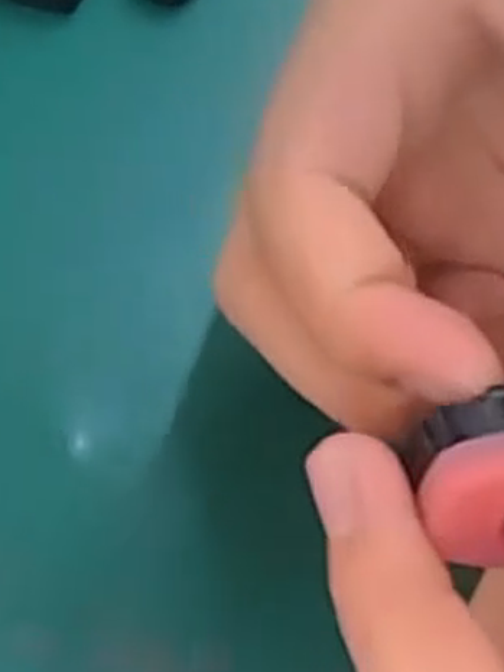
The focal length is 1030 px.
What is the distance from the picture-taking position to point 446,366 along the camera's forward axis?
12.7cm

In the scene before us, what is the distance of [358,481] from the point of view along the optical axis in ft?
0.410

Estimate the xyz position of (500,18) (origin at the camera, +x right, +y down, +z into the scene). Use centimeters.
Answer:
(3.4, -4.3, 13.9)

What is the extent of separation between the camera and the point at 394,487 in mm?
124

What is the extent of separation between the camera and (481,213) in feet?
0.573

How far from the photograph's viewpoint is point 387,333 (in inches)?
5.10

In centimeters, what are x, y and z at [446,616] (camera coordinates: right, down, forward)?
(2.1, 3.0, 11.9)

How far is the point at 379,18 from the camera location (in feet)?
0.441

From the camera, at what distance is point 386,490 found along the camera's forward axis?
12.4 centimetres

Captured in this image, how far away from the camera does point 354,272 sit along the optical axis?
0.132m

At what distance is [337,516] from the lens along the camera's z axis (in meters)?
0.125
